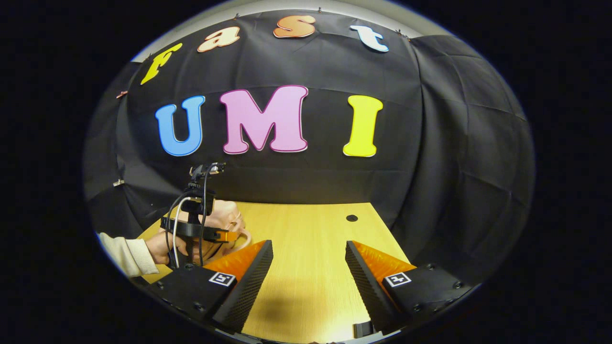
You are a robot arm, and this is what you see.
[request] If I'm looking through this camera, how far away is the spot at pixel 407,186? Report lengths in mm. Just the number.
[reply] 740
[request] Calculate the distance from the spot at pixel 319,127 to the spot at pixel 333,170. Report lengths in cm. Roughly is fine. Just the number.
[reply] 23
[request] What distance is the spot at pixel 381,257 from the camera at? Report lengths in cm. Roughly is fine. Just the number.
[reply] 10
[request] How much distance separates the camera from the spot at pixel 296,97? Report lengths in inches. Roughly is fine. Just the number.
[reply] 21
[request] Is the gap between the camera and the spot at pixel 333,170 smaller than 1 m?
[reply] yep
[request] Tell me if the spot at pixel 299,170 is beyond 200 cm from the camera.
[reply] nope
